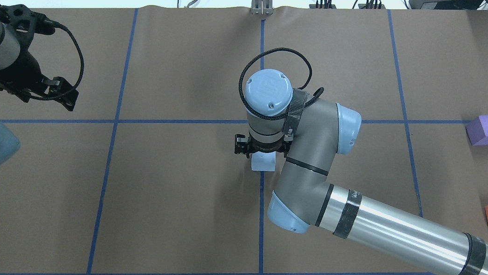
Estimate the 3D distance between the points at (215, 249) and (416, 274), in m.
0.48
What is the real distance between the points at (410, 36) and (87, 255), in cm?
108.9
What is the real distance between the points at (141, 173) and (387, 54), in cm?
78.8
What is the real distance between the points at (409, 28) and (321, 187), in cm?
76.7
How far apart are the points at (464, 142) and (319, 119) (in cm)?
58.6
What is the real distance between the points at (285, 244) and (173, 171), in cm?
34.4
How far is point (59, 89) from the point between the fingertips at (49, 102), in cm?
11.7
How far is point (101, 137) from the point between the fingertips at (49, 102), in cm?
21.2
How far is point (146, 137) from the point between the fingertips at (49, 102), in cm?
24.6
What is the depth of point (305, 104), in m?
0.52
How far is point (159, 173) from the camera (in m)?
0.84
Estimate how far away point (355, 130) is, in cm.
51.1
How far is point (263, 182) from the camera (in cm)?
83.5
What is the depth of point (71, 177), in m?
0.83
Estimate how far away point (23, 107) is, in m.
0.90
